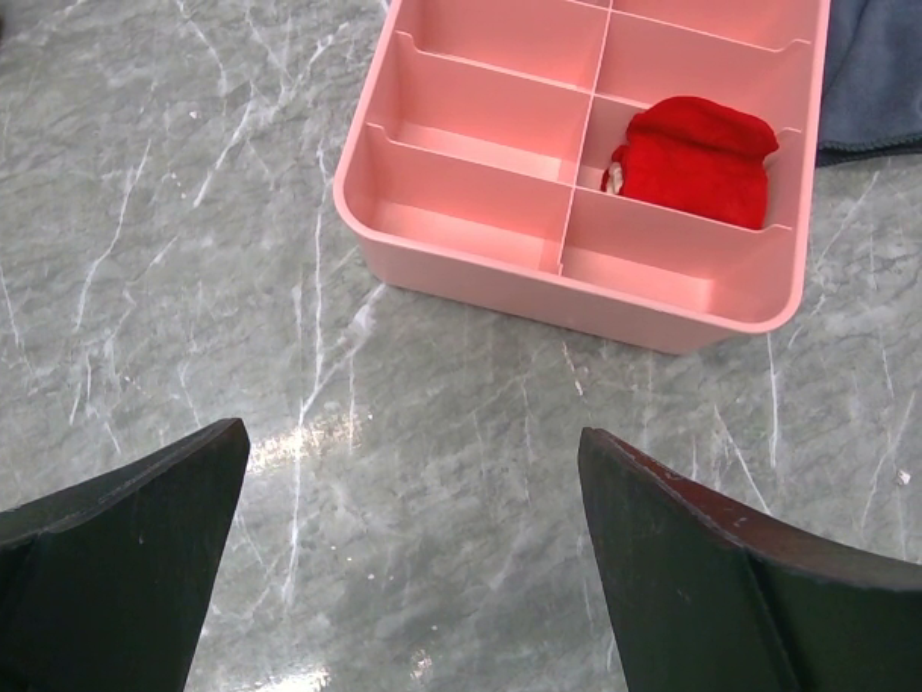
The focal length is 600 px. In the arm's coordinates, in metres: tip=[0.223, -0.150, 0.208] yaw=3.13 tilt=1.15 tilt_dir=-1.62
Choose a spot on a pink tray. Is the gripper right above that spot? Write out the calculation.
Pink tray: at (495, 106)
Spot straight below the gripper: (398, 488)
Offset right in the picture ≈ 0.050 m
Offset up in the picture ≈ 0.223 m
Picture right, in the arm's axes = (cos(yaw), sin(yaw)) = (cos(3.13), sin(3.13)) = (-1.000, 0.012)
Picture up, in the arm's axes = (-sin(yaw), cos(yaw)) = (-0.012, -1.000)
Move = offset right × picture right + offset up × picture up = 0.050 × (-1.000, 0.012) + 0.223 × (-0.012, -1.000) = (-0.053, -0.222) m
Target = tip + move = (0.223, -0.150) + (-0.053, -0.222) = (0.170, -0.372) m
Length of the move = √((-0.053)² + (-0.222)²) = 0.228 m
Lined up (within 0.02 m)? 0.228 ≥ 0.02, so no
